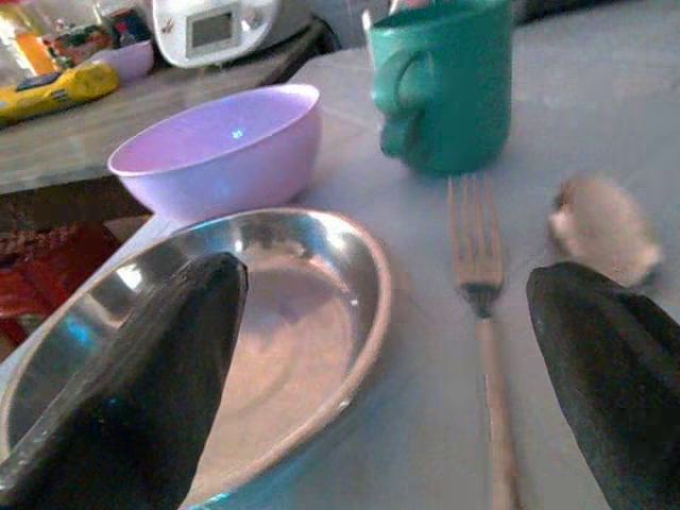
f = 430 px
Can the camera see the plate right now? Return JSON.
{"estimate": true}
